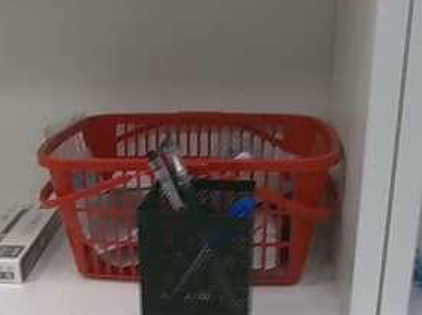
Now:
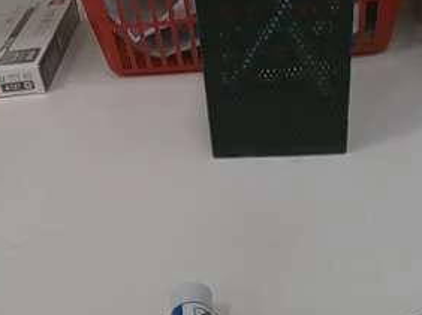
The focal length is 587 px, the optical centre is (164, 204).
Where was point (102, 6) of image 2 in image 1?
[77, 225]
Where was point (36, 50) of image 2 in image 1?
[21, 247]
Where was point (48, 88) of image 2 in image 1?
[25, 280]
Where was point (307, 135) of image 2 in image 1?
out of view
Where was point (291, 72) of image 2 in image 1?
[205, 299]
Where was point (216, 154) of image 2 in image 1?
out of view
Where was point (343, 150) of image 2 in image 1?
out of view
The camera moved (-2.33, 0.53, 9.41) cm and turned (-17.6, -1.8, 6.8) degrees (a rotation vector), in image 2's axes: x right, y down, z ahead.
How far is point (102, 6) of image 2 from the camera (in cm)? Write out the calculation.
Match in image 1: (77, 225)
Lens distortion: small
Without the rotation = (77, 225) rotated by (17.6, 1.8, -6.8) degrees = (85, 51)
Parallax in y = 51 - 6 = 45 px
Pixels from centre = 51 - 204 = -153 px
Depth = (focal length * move down - pixels from centre * move ahead) / parallax = (587 * 0.53 - (-153) * 9.41) / 45 = (311.11 - (-1439.73)) / 45 = 1750.84 / 45 = 38.9 cm
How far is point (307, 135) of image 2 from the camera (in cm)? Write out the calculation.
Match in image 1: out of view, so can't triangulate
Depth by eye: about 30.7 cm
